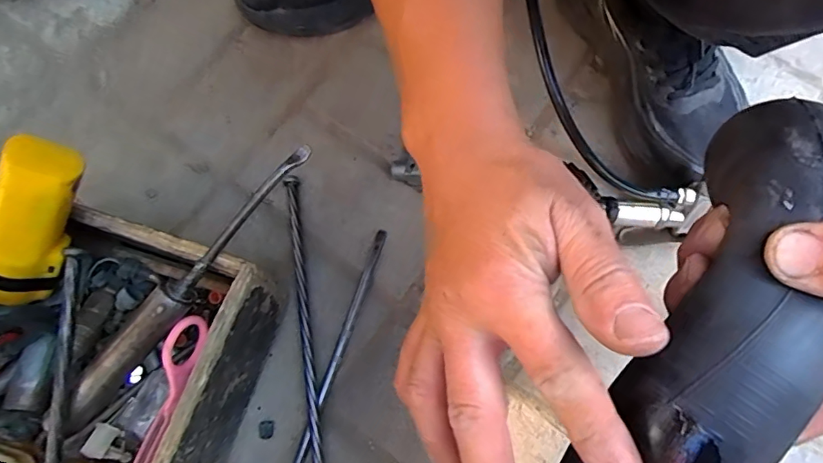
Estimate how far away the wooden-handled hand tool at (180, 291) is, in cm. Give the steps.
Opposite edges: (305, 146), (66, 432)
True size across the view ≈ 24.8 cm
Apparent size = √((305 - 66)² + (432 - 146)²) = 373 px
Focal length ≈ 500 px
Distance = focal length · true size / apparent size = 500 · 24.8 / 373 = 33.2 cm
